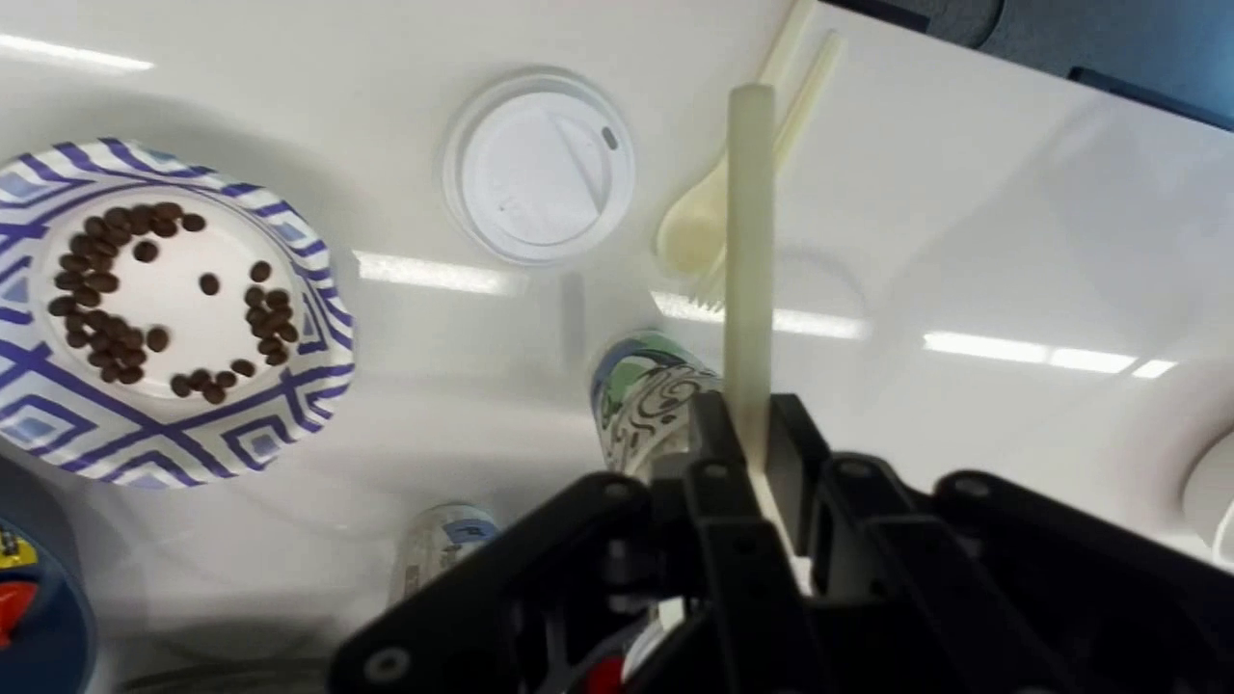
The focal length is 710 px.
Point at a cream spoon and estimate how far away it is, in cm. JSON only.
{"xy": [695, 226], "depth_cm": 36.1}
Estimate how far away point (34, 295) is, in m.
0.287
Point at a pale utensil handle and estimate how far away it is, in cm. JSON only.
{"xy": [751, 251], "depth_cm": 15.9}
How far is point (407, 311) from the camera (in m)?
0.346
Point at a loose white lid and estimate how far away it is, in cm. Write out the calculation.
Location: (540, 169)
Opposite edges: (449, 203), (627, 131)
Size in pixels = sqrt((627 - 449)^2 + (203 - 131)^2) = 192 px
Real size: about 8.9 cm
Distance from the camera = focal length * real size / size in pixels = 710 * 8.9 / 192 = 32.9 cm
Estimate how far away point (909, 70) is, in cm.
36.5
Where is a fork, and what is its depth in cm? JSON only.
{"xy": [808, 100], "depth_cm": 35.5}
